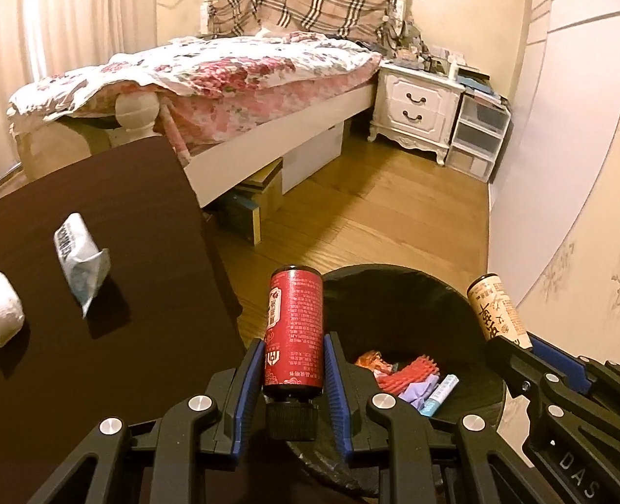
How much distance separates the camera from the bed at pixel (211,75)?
Depth: 60.5 cm.
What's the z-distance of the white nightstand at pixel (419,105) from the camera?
Maybe 157.4 cm.
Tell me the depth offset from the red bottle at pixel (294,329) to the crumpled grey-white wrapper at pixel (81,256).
Roughly 3.3 cm.
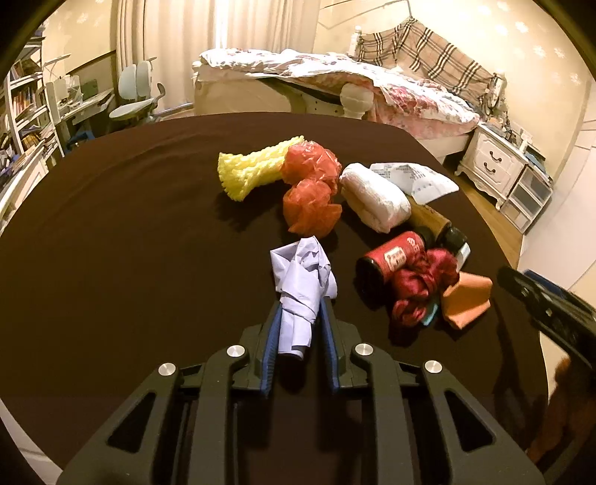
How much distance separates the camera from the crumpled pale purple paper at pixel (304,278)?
Depth: 11.9 cm.
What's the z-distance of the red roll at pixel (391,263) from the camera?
Maybe 13.1 cm.
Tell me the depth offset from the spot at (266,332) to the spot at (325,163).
Roughly 6.3 cm.
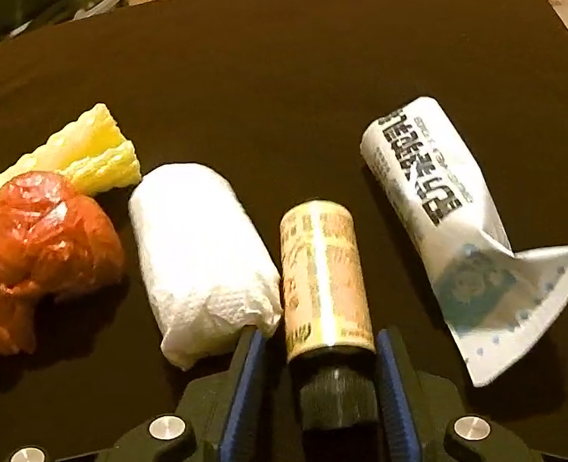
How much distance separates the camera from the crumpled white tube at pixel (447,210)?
Depth: 12.4 cm.
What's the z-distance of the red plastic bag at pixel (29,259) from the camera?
Maybe 13.8 cm.
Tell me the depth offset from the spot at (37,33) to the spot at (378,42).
Roughly -15.1 cm.
